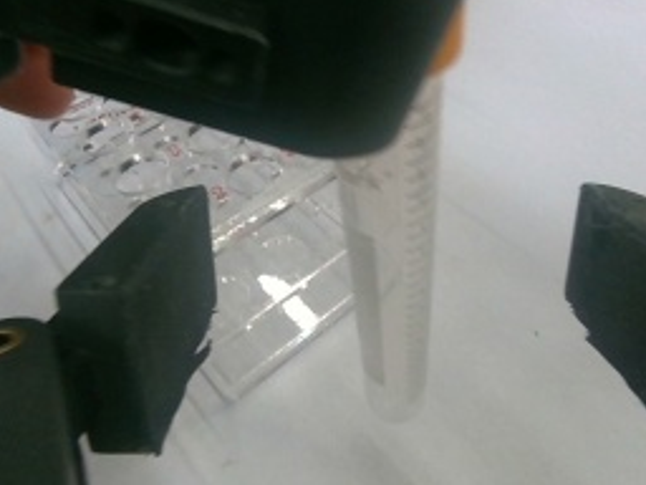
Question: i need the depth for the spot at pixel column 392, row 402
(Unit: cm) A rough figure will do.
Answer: About 17 cm.

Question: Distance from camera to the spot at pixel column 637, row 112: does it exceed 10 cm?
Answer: Yes.

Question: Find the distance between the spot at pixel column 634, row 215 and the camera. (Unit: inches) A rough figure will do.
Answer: About 3 in.

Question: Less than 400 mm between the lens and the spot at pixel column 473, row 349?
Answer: Yes.

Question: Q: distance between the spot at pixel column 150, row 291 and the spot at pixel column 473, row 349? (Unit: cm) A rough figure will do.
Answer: About 14 cm.

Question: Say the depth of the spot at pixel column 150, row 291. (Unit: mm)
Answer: About 76 mm.

